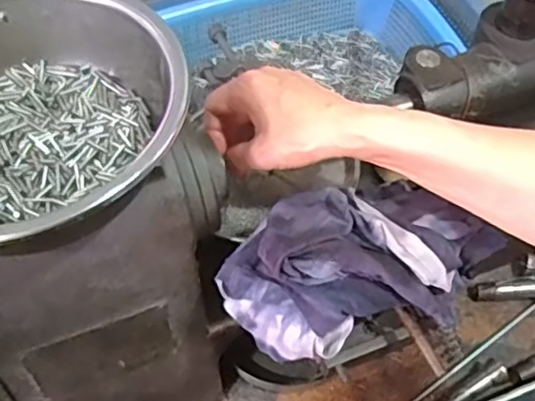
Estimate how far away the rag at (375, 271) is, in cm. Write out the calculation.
Opposite edges: (225, 309), (507, 236)
True size ≈ 18.7 cm
Apparent size = √((507 - 225)² + (309 - 236)²) = 291 px
Focal length ≈ 630 px
Distance = focal length × true size / apparent size = 630 × 18.7 / 291 = 40.5 cm
